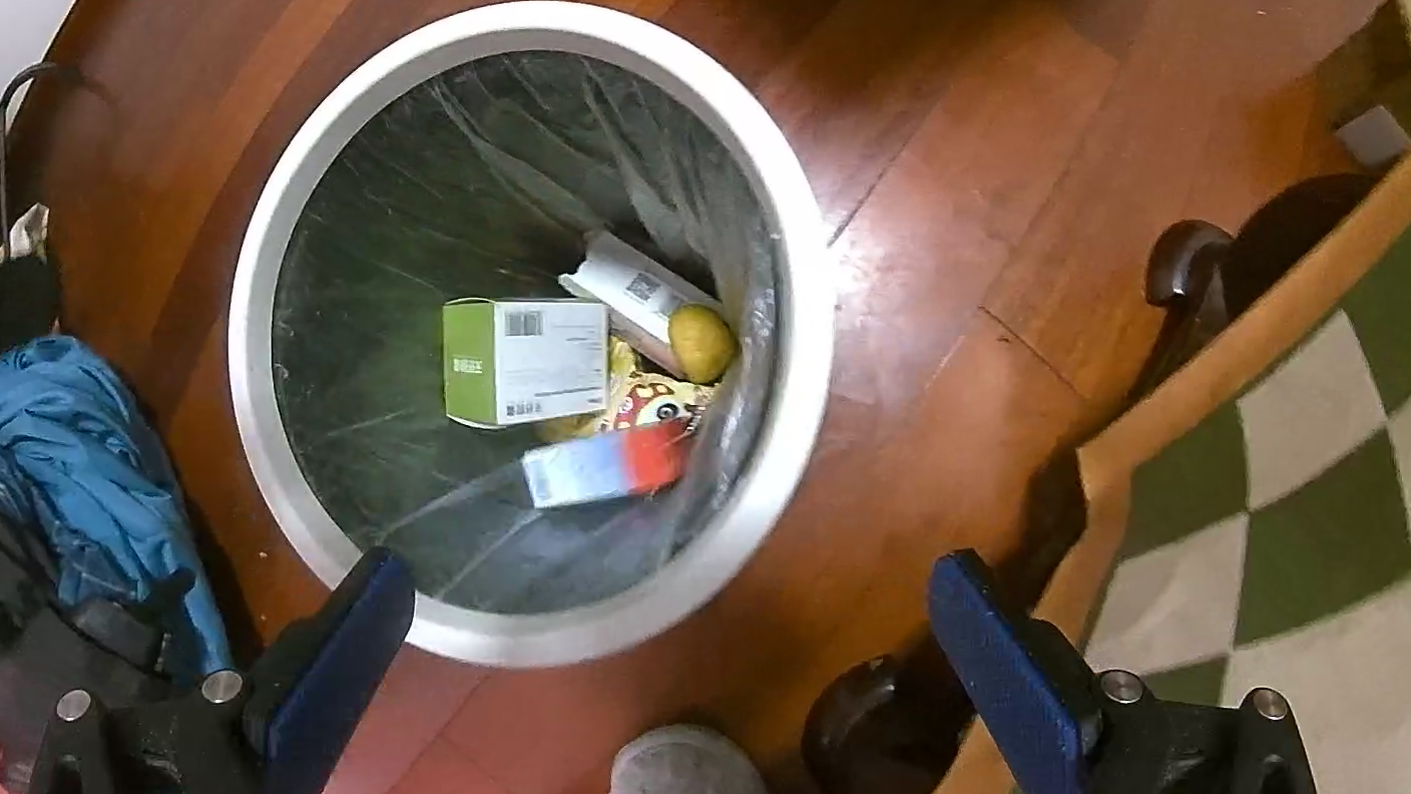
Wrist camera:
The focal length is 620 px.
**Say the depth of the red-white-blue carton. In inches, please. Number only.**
13.8

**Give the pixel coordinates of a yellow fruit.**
[702, 343]

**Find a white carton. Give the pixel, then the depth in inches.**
[630, 288], 15.3 inches

